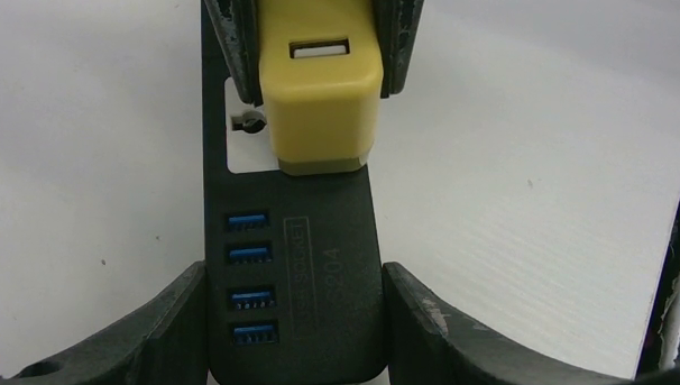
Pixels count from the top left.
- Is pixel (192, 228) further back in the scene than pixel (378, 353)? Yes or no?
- yes
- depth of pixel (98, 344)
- 8.3 cm
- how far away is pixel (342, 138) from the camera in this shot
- 12.0 cm
